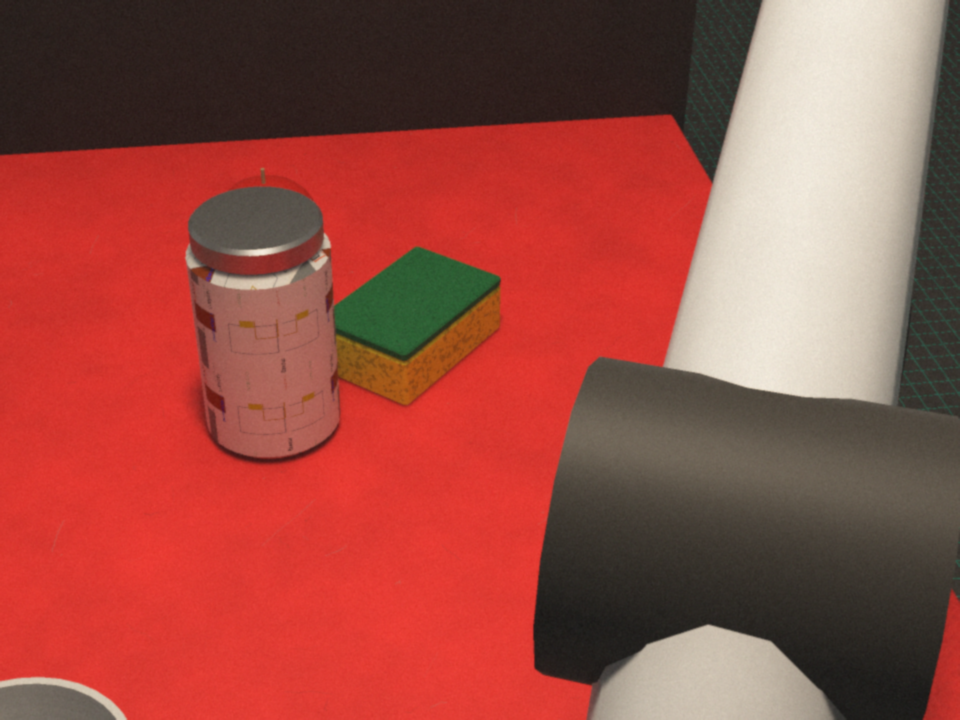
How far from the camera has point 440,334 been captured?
2.717 feet

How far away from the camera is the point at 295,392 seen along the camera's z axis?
0.76 m

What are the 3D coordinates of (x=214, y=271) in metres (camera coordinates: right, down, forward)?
(-0.134, -0.045, 0.717)

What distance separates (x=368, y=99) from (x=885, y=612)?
0.83 metres

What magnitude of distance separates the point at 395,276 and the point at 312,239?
5.90 inches

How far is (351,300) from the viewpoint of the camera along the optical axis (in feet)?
2.77

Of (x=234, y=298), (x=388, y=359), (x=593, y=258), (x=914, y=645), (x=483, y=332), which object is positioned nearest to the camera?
(x=914, y=645)

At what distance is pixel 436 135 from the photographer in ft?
3.62

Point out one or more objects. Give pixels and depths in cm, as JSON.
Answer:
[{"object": "sponge", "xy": [414, 323], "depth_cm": 82.5}]

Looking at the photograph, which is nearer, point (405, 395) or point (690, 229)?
point (405, 395)

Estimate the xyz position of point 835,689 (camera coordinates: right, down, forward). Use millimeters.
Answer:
(82, 76, 329)

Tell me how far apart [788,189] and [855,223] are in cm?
2.2

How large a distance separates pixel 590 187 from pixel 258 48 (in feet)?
0.87

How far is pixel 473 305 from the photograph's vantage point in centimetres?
84.8

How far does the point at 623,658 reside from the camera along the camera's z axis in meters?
0.34

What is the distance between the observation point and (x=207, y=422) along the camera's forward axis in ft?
2.61

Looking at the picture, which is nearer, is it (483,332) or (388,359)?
(388,359)

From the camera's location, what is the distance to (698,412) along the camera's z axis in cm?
34.7
